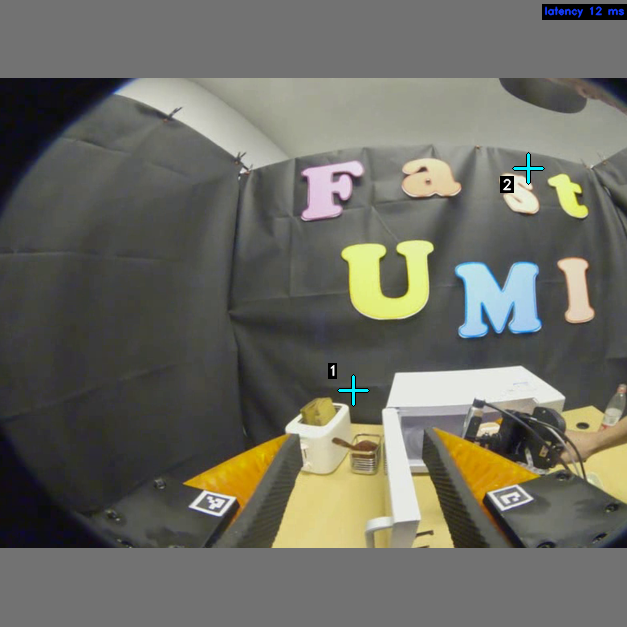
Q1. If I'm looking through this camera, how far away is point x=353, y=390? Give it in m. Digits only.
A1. 0.921

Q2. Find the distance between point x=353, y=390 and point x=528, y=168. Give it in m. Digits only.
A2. 1.458

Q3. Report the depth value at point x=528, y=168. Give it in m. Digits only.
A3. 0.705

